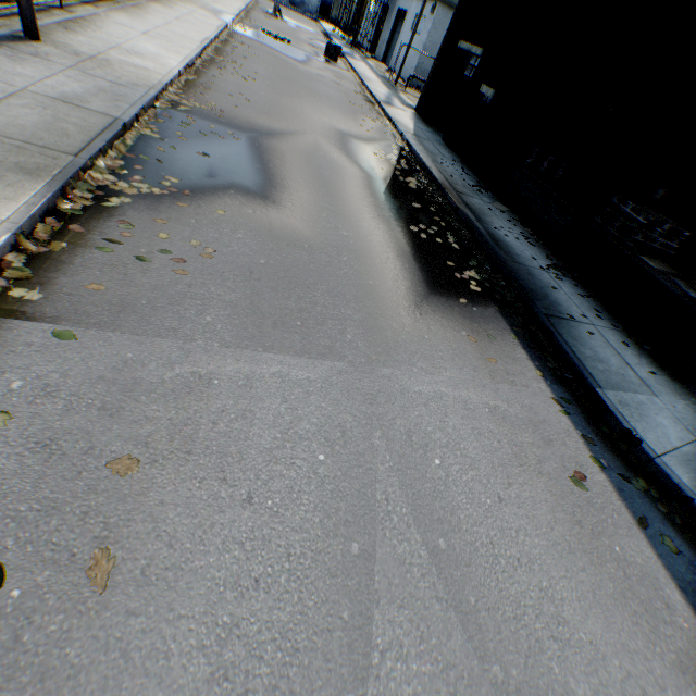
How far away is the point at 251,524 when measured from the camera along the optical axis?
264 cm

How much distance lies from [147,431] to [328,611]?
195 centimetres

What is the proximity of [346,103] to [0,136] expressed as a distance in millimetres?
13788

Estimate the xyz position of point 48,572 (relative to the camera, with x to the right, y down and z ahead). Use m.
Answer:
(-1.80, 1.35, 2.09)

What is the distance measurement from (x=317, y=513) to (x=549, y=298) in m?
6.65

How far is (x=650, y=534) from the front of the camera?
395 cm

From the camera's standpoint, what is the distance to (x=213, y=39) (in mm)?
14102

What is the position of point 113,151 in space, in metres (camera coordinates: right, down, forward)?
(-3.77, -3.16, 5.59)

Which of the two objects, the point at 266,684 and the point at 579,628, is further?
the point at 579,628

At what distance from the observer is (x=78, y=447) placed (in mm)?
2598

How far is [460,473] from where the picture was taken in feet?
11.9

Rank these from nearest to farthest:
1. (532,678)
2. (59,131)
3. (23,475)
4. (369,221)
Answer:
(23,475)
(532,678)
(59,131)
(369,221)

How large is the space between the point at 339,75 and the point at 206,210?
20.1 m

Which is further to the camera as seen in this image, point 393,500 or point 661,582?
point 661,582

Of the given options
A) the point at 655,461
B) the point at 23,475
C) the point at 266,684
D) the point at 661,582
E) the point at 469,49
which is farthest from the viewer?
the point at 469,49

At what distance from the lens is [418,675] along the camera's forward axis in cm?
235

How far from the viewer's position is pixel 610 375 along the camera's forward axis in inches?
228

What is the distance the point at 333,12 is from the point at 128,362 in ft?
213

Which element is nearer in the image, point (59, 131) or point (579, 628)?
point (579, 628)

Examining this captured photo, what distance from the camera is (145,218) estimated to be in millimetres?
4773

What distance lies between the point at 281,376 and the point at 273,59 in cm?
1910

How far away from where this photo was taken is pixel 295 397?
3576 millimetres

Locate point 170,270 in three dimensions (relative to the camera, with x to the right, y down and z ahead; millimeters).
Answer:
(-2164, -946, 4234)
